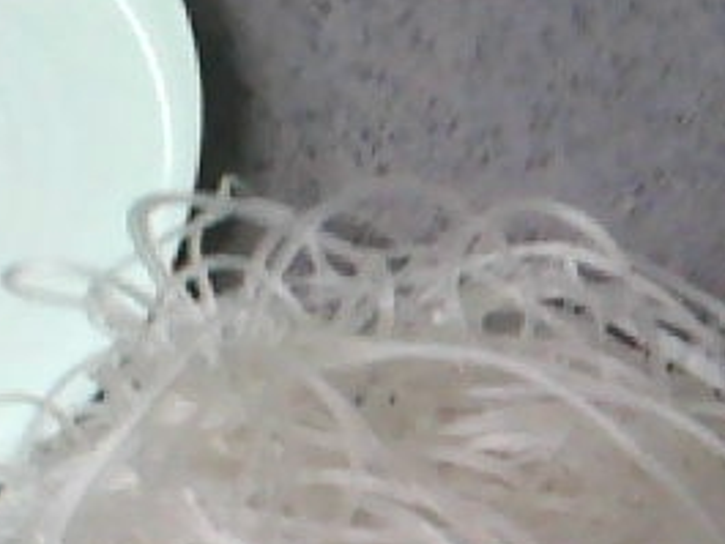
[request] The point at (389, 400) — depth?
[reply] 193 mm
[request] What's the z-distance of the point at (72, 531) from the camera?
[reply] 189 mm
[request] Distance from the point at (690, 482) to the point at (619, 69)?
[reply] 134 mm
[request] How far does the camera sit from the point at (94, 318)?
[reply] 280 mm
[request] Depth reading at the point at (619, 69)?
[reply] 300 mm
